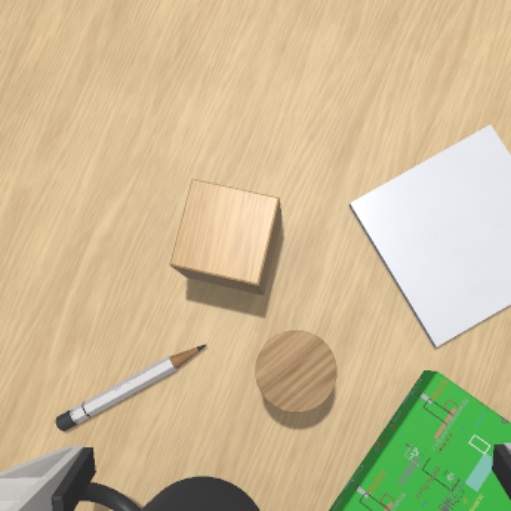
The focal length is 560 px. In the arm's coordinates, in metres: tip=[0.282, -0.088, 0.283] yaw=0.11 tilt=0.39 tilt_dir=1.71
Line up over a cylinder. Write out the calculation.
Cylinder: pixel (295, 371)
Spot straight below the gripper: (297, 390)
Gap right in the picture ≈ -0.001 m
Gap up in the picture ≈ 0.010 m
Picture right, in the arm's axes = (cos(yaw), sin(yaw)) = (cos(0.11), sin(0.11)) = (0.994, 0.110)
Picture up, in the arm's axes = (-sin(yaw), cos(yaw)) = (-0.110, 0.994)
Move = gap right × picture right + gap up × picture up = -0.001 × (0.994, 0.110) + 0.010 × (-0.110, 0.994) = (-0.002, 0.010) m
Target = tip + move = (0.282, -0.088) + (-0.002, 0.010) = (0.280, -0.078) m
Distance to move = √((-0.002)² + 0.010²) = 0.010 m
Lined up before moving (within 0.02 m)? 0.010 < 0.02, so yes
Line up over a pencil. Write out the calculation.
Pencil: pixel (123, 390)
Spot straight below the gripper: (297, 390)
Gap right in the picture ≈ -0.106 m
Gap up in the picture ≈ 0.000 m
Picture right, in the arm's axes = (cos(yaw), sin(yaw)) = (cos(0.11), sin(0.11)) = (0.994, 0.110)
Picture up, in the arm's axes = (-sin(yaw), cos(yaw)) = (-0.110, 0.994)
Move = gap right × picture right + gap up × picture up = -0.106 × (0.994, 0.110) + 0.000 × (-0.110, 0.994) = (-0.105, -0.012) m
Target = tip + move = (0.282, -0.088) + (-0.105, -0.012) = (0.177, -0.100) m
Distance to move = √((-0.105)² + (-0.012)²) = 0.106 m
Lined up before moving (within 0.02 m)? 0.106 ≥ 0.02, so no
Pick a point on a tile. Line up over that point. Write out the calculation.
Tile: pixel (464, 236)
Spot straight below the gripper: (297, 390)
Gap right in the picture ≈ 0.106 m
Gap up in the picture ≈ 0.092 m
Picture right, in the arm's axes = (cos(yaw), sin(yaw)) = (cos(0.11), sin(0.11)) = (0.994, 0.110)
Picture up, in the arm's axes = (-sin(yaw), cos(yaw)) = (-0.110, 0.994)
Move = gap right × picture right + gap up × picture up = 0.106 × (0.994, 0.110) + 0.092 × (-0.110, 0.994) = (0.095, 0.103) m
Target = tip + move = (0.282, -0.088) + (0.095, 0.103) = (0.377, 0.015) m
Distance to move = √(0.095² + 0.103²) = 0.140 m
Lined up before moving (within 0.02 m)? 0.140 ≥ 0.02, so no
